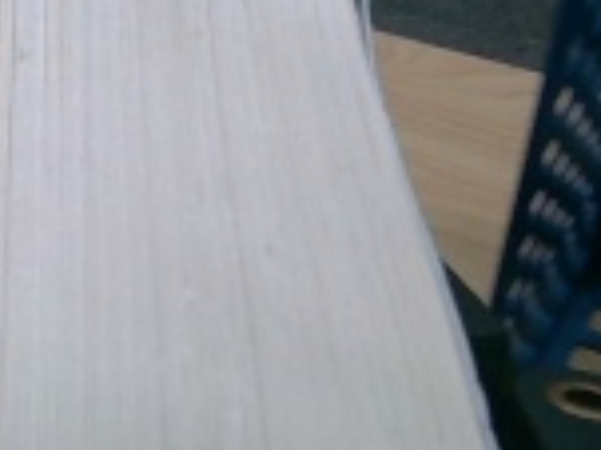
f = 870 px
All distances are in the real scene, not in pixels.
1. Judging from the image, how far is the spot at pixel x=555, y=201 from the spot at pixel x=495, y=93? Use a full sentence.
A string stretched from the spot at pixel x=555, y=201 to the spot at pixel x=495, y=93 would measure 222 mm.
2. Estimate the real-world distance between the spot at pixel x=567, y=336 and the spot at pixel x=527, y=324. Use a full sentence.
The estimated distance from the spot at pixel x=527, y=324 to the spot at pixel x=567, y=336 is 64 mm.
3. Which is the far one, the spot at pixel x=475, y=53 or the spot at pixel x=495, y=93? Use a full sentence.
Measured from the camera, the farther of the spot at pixel x=475, y=53 and the spot at pixel x=495, y=93 is the spot at pixel x=475, y=53.
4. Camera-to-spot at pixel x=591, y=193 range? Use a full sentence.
The spot at pixel x=591, y=193 has a depth from the camera of 394 mm.
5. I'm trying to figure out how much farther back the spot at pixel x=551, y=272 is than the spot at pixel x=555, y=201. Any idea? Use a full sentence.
The additional distance from the camera to the spot at pixel x=551, y=272, beyond the spot at pixel x=555, y=201, is 55 mm.
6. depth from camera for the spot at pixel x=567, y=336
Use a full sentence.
From the lens, the spot at pixel x=567, y=336 is about 443 mm away.
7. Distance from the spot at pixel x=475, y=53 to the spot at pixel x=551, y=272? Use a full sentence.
The spot at pixel x=551, y=272 and the spot at pixel x=475, y=53 sit about 1025 mm from each other.
